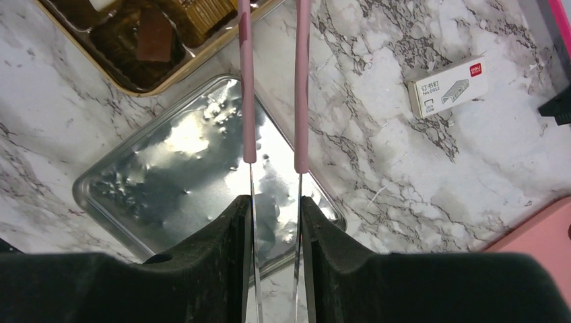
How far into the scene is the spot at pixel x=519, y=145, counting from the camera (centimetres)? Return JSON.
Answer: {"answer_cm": 26.6}
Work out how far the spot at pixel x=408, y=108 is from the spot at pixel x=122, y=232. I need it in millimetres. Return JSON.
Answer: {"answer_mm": 285}
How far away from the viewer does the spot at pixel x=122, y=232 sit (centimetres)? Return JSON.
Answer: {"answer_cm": 27.7}
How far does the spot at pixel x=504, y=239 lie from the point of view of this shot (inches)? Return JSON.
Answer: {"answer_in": 11.9}
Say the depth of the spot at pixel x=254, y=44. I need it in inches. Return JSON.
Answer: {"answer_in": 8.6}
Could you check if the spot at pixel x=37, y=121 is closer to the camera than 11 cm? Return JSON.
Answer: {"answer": false}
